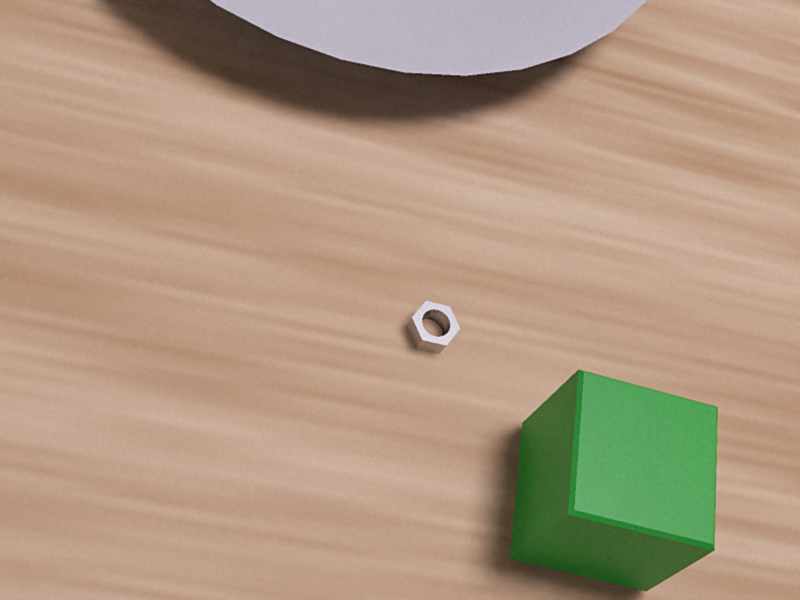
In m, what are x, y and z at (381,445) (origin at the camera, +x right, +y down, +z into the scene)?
(-0.004, 0.031, 0.324)

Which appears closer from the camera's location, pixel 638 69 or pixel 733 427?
pixel 733 427

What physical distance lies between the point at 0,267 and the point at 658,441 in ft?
0.452

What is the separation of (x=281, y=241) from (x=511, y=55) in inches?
2.74

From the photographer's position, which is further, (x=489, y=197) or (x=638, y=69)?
(x=638, y=69)

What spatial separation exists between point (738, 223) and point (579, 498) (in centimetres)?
11.4

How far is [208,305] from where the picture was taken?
326mm

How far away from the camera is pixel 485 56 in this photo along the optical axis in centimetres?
35.3

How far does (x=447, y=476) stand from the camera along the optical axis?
1.070 ft

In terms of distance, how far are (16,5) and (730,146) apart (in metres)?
0.179

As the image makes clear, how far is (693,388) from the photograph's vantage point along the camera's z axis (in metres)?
0.356

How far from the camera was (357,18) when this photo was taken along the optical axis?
0.356m

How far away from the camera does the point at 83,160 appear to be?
331mm

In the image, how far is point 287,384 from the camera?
324 mm

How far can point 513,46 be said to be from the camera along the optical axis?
0.359m

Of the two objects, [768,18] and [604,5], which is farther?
[768,18]

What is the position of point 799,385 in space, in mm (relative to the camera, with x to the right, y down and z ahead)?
(95, 20, 367)

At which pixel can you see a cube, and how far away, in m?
[616,482], 0.302 m
